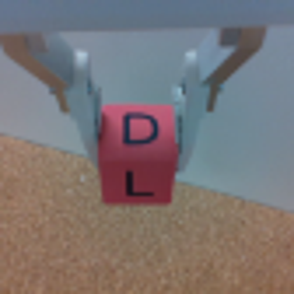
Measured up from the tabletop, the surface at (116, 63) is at 113 millimetres.
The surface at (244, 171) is 30 millimetres above the tabletop.
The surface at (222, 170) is 24 millimetres above the tabletop.
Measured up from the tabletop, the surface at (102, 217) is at 0 millimetres.
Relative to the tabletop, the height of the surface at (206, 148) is 46 millimetres.
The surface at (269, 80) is 138 millimetres above the tabletop.
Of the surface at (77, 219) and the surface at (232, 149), the surface at (232, 149) is higher.
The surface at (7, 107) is 34 millimetres above the tabletop.
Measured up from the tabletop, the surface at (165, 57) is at 133 millimetres.
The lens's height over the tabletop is 311 millimetres.
